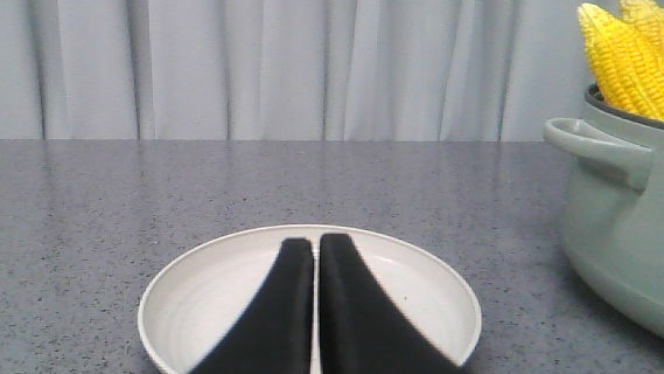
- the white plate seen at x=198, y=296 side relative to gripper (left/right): left
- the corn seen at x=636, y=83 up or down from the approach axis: down
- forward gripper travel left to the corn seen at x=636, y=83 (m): 0.267
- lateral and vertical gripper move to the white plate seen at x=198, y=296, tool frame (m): left: 0.071 / down: 0.164
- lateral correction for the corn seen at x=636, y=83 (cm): right: 21.7
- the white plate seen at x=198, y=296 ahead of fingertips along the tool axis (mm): 205
